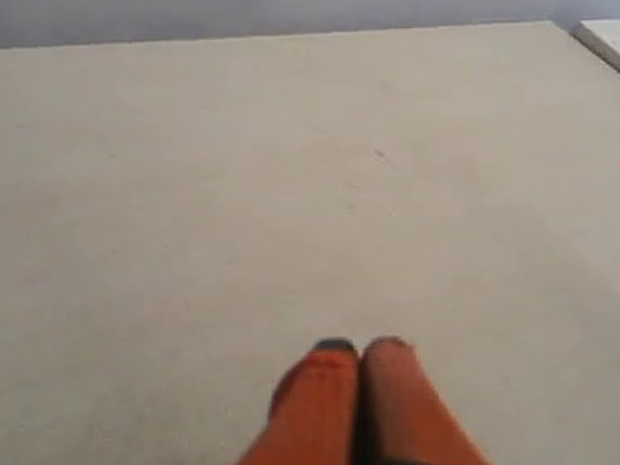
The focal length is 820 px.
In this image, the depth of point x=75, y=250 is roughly 20.0 inches.
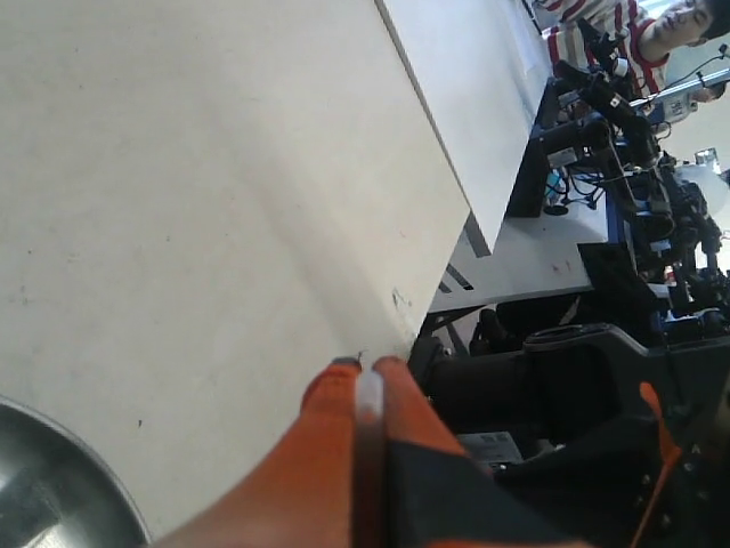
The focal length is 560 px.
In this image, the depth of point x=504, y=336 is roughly 80.3 inches.
